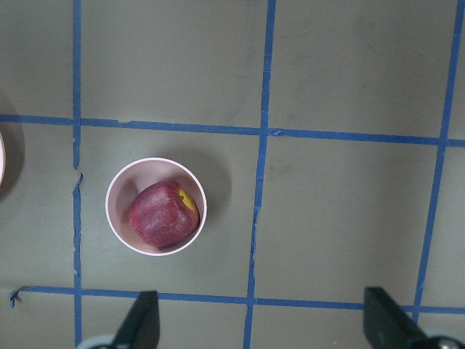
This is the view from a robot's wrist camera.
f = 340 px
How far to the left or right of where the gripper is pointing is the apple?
left 9.4 cm

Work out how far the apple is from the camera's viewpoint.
~38.5 cm

